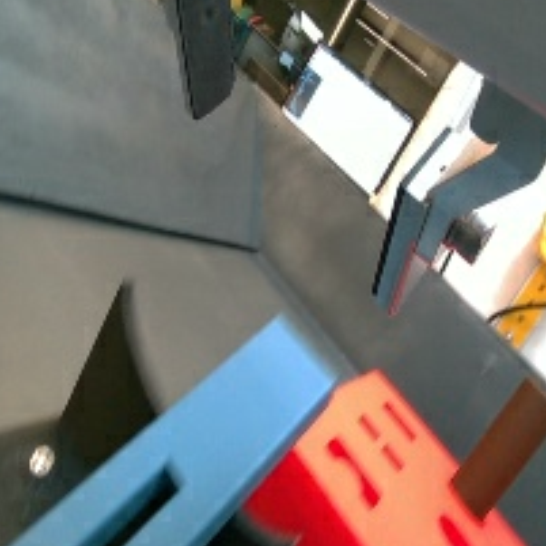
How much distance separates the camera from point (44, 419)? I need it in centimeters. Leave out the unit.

21.4

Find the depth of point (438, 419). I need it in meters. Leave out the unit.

0.534

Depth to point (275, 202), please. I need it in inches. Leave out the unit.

26.0

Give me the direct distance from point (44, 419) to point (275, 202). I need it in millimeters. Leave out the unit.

484

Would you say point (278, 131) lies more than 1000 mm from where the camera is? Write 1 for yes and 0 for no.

0

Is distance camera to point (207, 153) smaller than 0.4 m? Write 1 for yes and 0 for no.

0

